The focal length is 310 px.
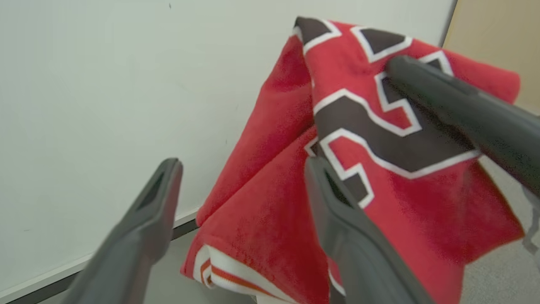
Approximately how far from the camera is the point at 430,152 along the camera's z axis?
0.428ft

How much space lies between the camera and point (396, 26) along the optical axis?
1233 mm

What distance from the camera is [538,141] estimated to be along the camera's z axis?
0.12 meters

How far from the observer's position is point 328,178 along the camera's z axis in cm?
9.5

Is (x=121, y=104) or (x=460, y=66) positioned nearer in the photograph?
(x=460, y=66)

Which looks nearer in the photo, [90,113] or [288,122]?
[288,122]

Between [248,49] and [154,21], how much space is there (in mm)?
258

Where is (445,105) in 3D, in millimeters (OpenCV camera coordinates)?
(69, -18, 127)

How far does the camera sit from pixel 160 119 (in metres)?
0.66

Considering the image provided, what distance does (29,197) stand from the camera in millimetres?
527

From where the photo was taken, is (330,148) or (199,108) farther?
(199,108)

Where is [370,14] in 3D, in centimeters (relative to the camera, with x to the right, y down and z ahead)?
(34.2, -47.2, 107.4)

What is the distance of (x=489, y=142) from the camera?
0.402ft

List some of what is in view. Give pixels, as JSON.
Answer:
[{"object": "jersey", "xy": [267, 210]}]

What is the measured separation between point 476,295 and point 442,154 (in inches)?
14.01

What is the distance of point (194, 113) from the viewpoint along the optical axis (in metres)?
0.72

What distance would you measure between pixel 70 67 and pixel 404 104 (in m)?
0.56

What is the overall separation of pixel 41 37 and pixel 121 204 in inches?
15.09
